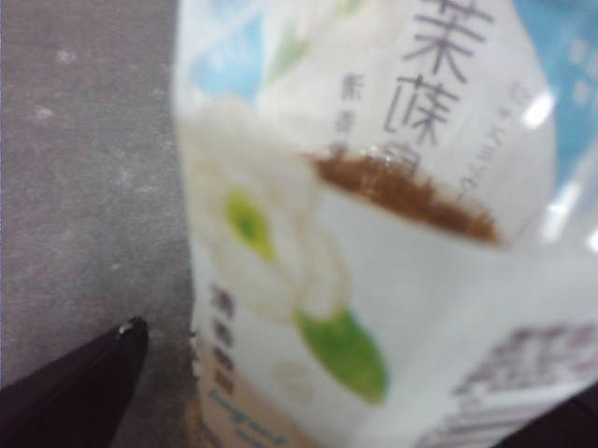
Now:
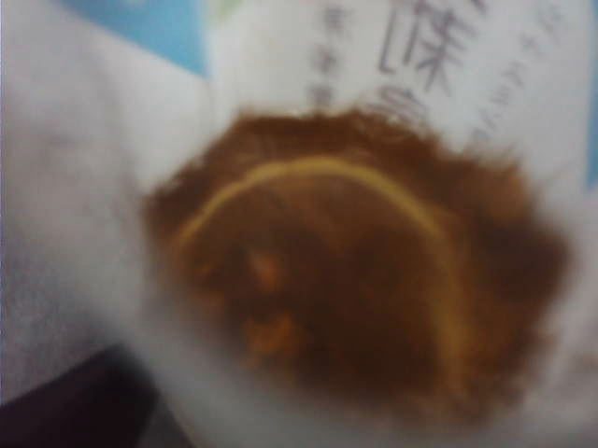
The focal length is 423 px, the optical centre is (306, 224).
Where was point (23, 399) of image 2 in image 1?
on the gripper
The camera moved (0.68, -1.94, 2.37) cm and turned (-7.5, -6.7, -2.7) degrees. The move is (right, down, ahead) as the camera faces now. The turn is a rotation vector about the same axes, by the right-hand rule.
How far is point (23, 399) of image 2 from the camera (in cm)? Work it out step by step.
In image 1: it moves with the camera, so can't triangulate
Depth ≈ 8.1 cm
